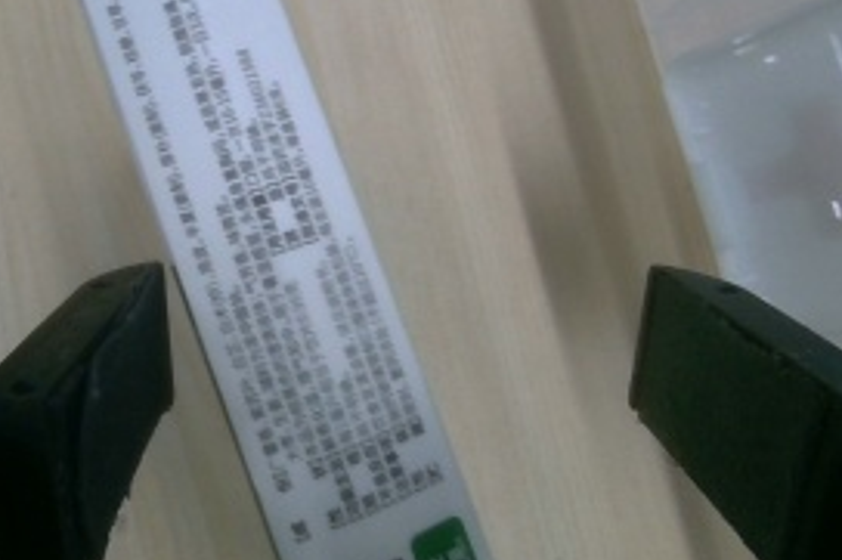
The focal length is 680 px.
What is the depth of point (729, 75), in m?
0.14
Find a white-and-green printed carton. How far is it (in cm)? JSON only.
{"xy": [283, 249], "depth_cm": 9.3}
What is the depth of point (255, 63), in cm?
9.5
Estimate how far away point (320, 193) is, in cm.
9.5
